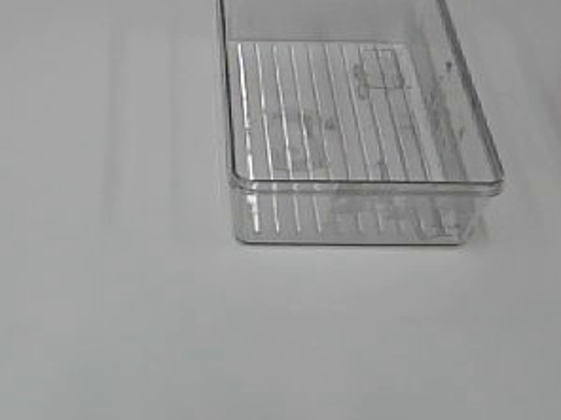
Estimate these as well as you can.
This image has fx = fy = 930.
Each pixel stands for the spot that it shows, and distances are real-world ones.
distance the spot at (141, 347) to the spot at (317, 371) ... 3.2 inches
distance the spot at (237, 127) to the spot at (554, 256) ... 7.2 inches
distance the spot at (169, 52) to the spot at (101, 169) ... 4.4 inches
